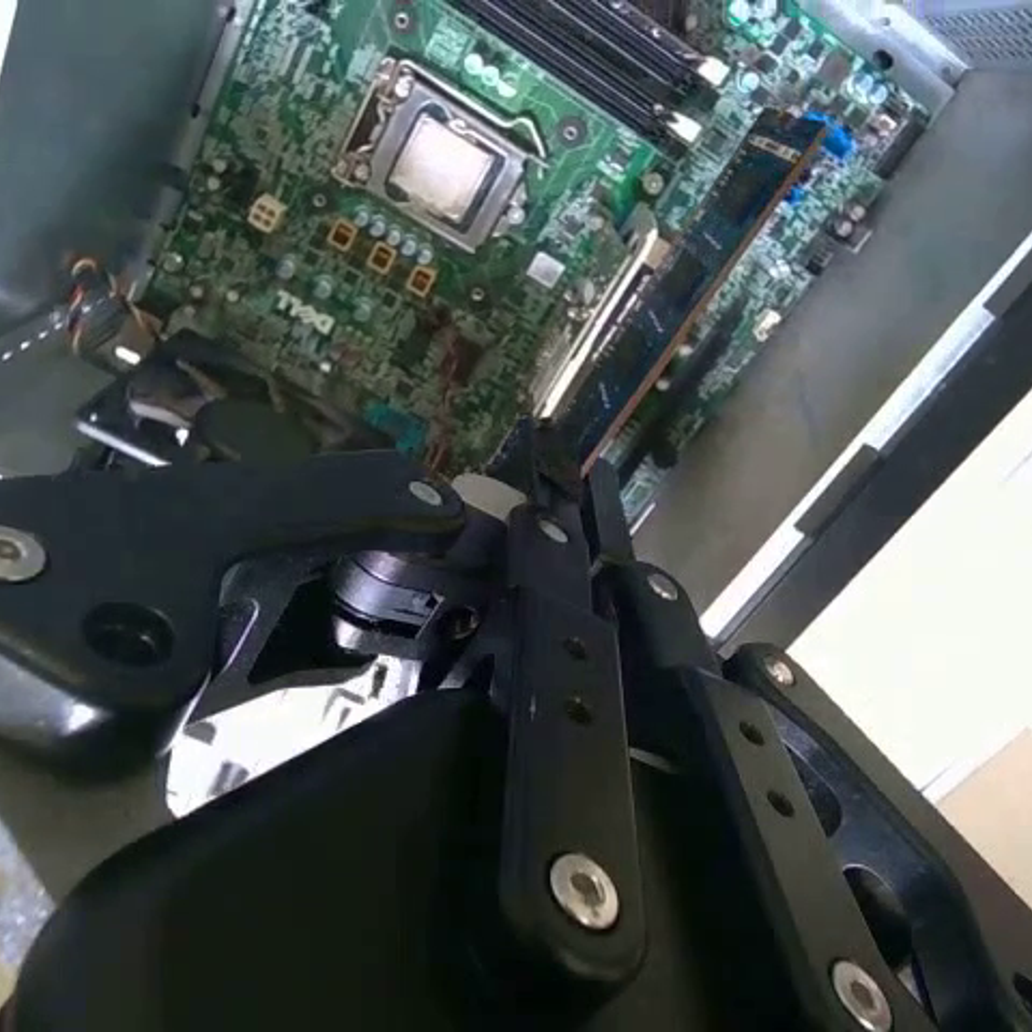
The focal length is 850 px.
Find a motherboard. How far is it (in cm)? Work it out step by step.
Pixel: (443, 194)
Opposite edges: (221, 92), (791, 307)
Size in the image = sqrt((791 - 221)^2 + (307 - 92)^2) = 609 px
Real size ≈ 25.0 cm
Distance from the camera = focal length * real size / size in the image = 850 * 25.0 / 609 = 34.9 cm
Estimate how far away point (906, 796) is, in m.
0.098
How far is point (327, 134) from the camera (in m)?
0.338
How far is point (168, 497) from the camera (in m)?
0.084
